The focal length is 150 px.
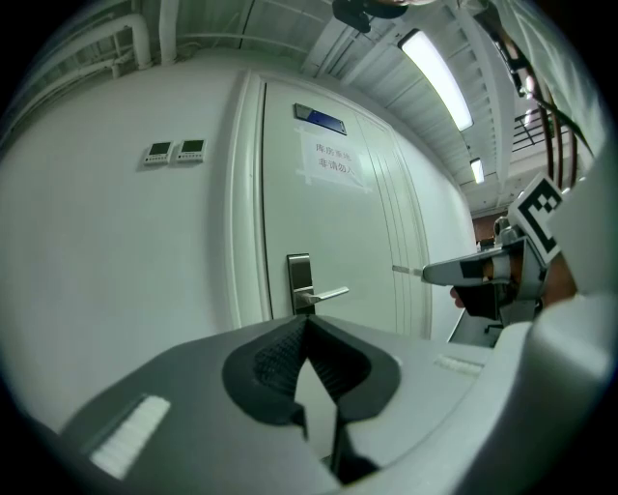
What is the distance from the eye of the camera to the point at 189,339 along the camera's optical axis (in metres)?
0.265

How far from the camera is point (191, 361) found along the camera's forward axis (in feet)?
0.141

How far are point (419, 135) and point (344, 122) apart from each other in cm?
160.6

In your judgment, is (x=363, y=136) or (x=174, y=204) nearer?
(x=174, y=204)

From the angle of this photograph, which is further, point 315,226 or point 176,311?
point 315,226

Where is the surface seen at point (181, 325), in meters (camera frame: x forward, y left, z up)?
(0.263, 0.306, -0.193)

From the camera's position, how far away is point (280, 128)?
0.457 meters

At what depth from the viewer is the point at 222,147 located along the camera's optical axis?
36.1cm

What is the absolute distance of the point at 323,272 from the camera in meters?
0.447

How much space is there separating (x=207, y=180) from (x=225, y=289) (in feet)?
0.979

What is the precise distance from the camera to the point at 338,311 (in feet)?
1.479

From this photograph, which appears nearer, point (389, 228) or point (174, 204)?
point (174, 204)

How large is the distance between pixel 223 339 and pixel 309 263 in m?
0.363

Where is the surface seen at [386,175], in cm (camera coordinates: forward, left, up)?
(69.7, -44.0, 38.9)

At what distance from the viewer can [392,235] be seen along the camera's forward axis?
630 mm

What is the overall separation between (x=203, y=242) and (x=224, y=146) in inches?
11.84

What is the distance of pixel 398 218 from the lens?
0.674 meters
